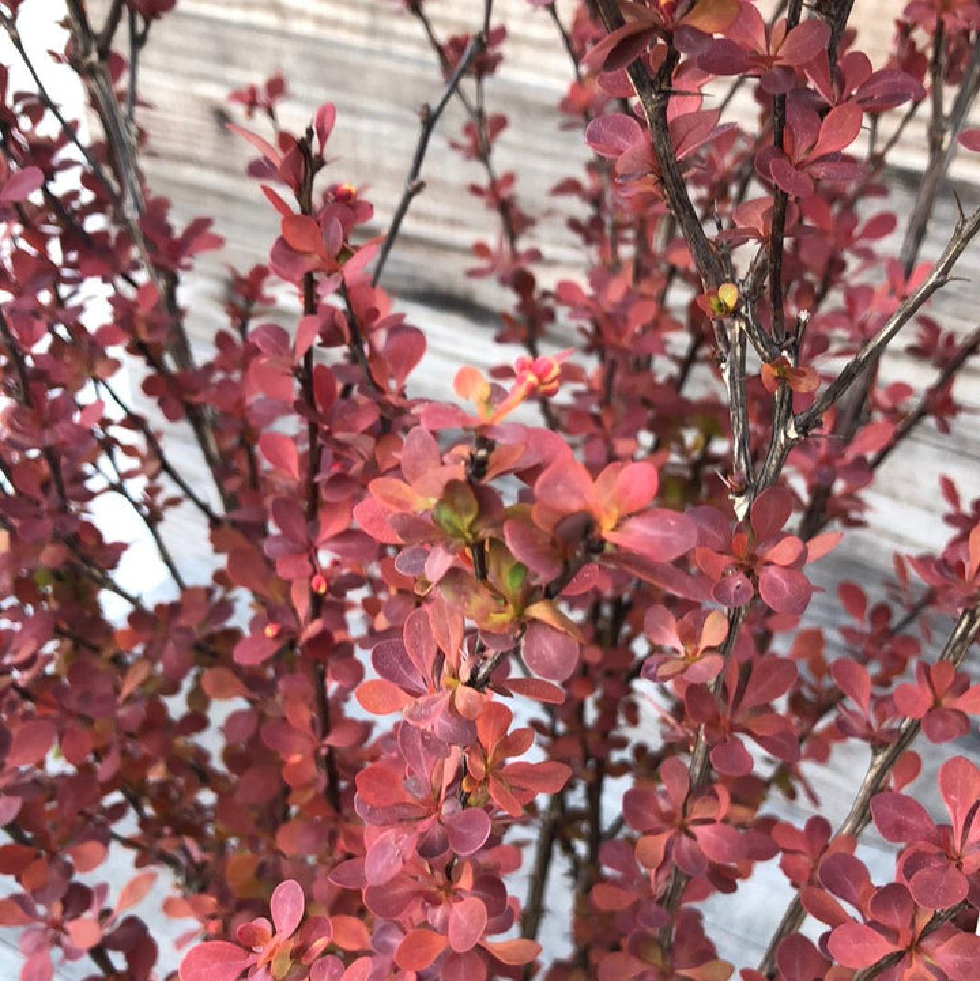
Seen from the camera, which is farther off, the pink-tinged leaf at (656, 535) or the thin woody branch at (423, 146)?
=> The thin woody branch.
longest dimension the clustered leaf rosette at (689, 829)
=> ~0.042m.
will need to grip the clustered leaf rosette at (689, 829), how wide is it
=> ~0.030m.
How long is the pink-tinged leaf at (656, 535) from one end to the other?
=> ~0.018m.
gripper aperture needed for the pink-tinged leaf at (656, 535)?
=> ~0.010m.
